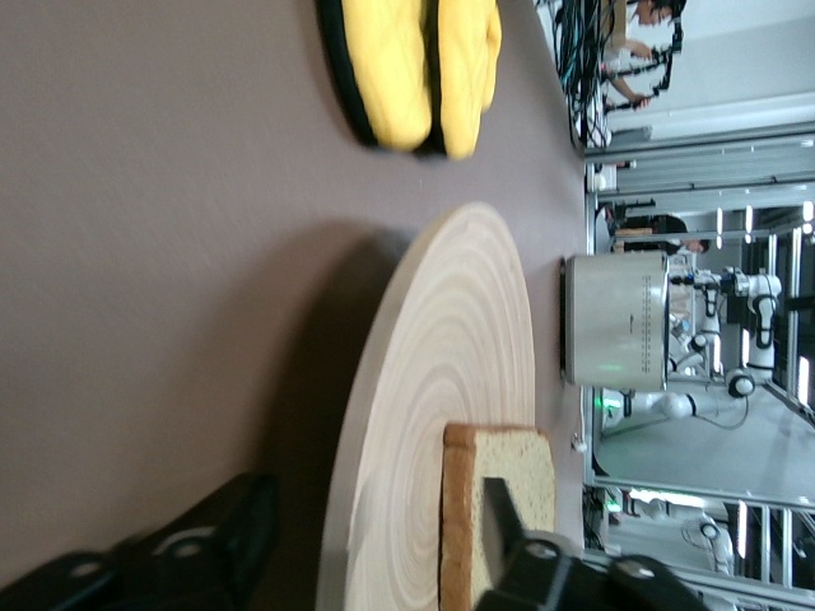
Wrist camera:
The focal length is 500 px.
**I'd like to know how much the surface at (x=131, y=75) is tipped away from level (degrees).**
0 deg.

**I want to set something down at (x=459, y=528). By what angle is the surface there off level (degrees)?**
89 deg.

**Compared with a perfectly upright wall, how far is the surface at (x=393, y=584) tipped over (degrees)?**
86 deg.

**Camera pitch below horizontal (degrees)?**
24 deg.

